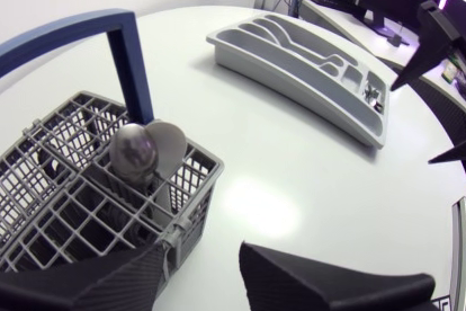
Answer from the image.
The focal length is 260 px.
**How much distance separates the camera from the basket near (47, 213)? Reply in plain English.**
From the viewpoint of this photo, the basket near (47, 213) is 5.4 inches away.

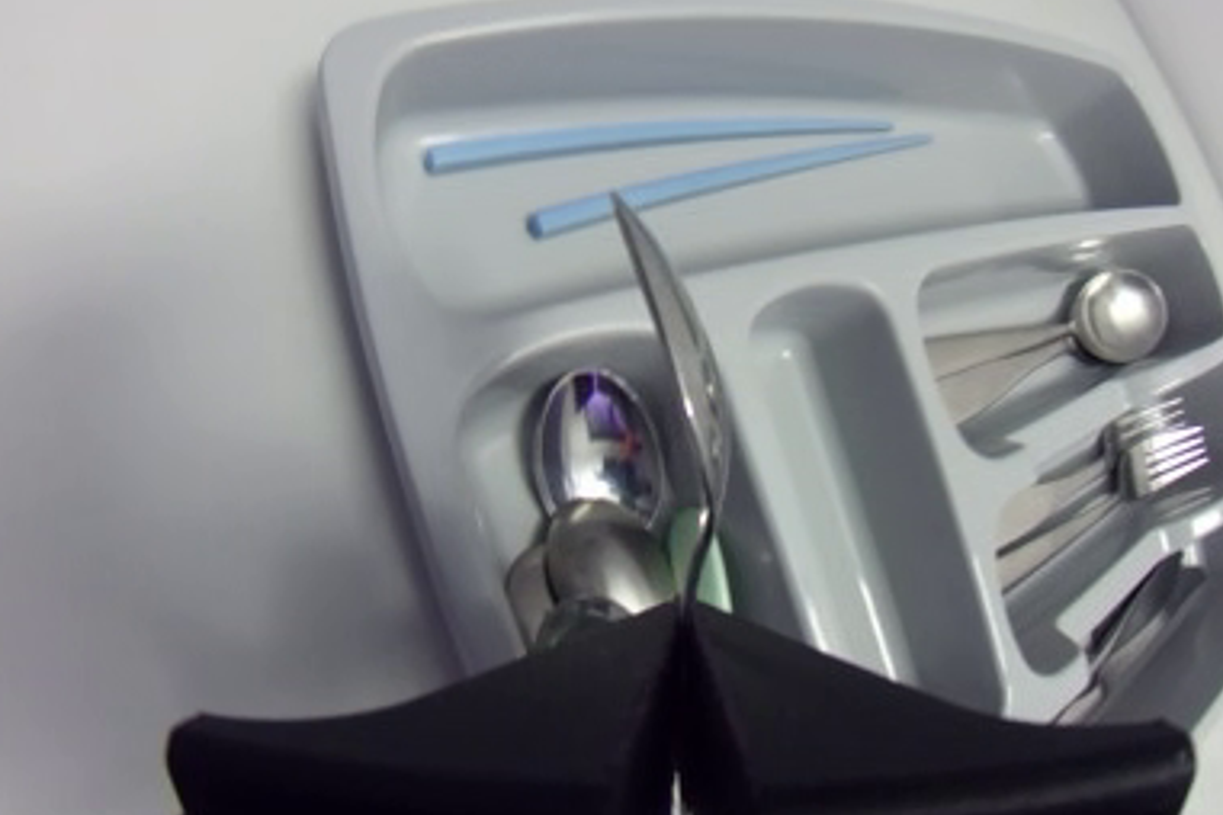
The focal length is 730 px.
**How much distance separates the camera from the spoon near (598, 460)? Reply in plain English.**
From the viewpoint of this photo, the spoon near (598, 460) is 6.4 inches away.

